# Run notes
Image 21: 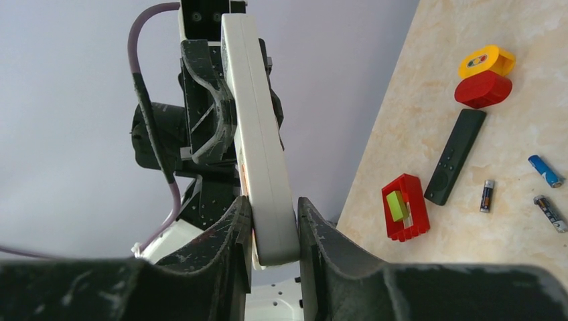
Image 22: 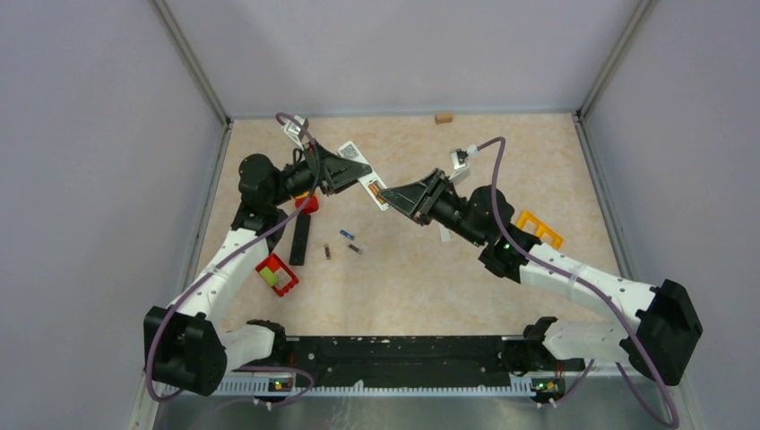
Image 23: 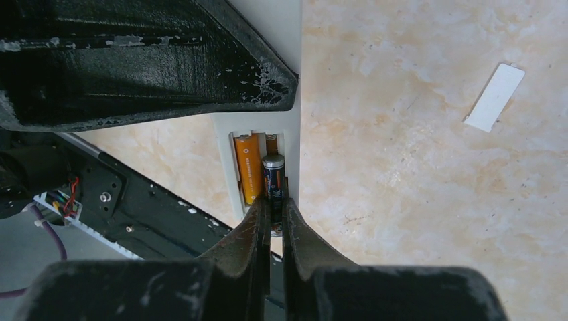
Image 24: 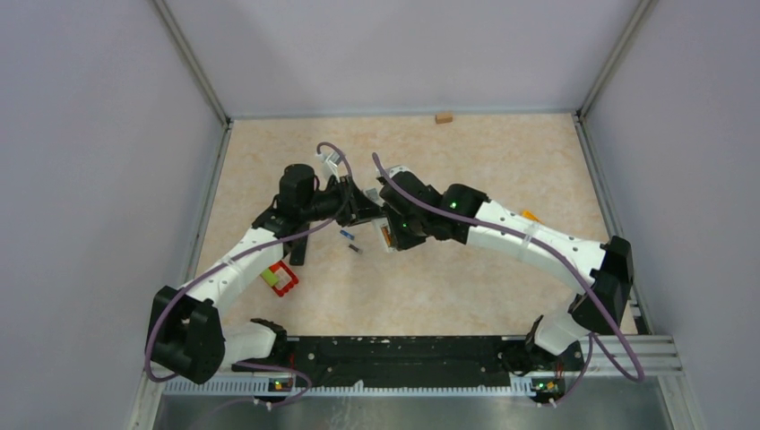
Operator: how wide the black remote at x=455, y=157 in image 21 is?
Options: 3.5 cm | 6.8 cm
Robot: 3.5 cm
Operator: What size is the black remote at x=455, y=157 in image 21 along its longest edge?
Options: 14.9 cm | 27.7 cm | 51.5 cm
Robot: 14.9 cm
